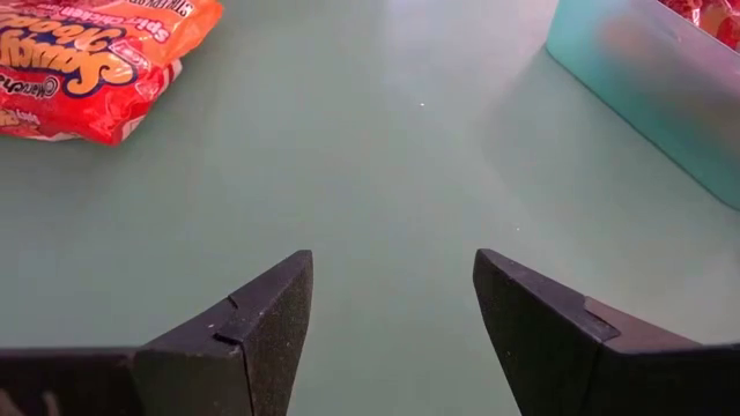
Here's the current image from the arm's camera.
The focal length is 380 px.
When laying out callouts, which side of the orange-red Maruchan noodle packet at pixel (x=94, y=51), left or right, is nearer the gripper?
right
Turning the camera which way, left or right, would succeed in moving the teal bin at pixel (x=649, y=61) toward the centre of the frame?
right
